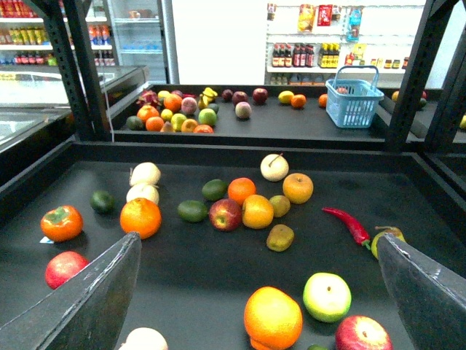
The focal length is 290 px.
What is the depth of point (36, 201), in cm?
85.9
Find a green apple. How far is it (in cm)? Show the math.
Pixel: (328, 295)
Opposite edges: (302, 293), (351, 301)
Span in the image = sqrt((351 - 302)**2 + (301 - 293)**2) = 50 px
Actual span ~ 8.4 cm
Depth = focal length * actual span / span in the image = 290 * 8.4 / 50 = 48.7 cm
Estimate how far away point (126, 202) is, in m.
0.849
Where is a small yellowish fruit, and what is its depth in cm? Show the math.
Pixel: (278, 205)
Opposite edges: (277, 194), (284, 215)
Span in the image = sqrt((284 - 277)**2 + (215 - 194)**2) = 22 px
Actual span ~ 6.0 cm
Depth = focal length * actual span / span in the image = 290 * 6.0 / 22 = 79.1 cm
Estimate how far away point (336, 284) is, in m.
0.514
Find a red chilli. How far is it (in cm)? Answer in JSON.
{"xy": [348, 223], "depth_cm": 73.7}
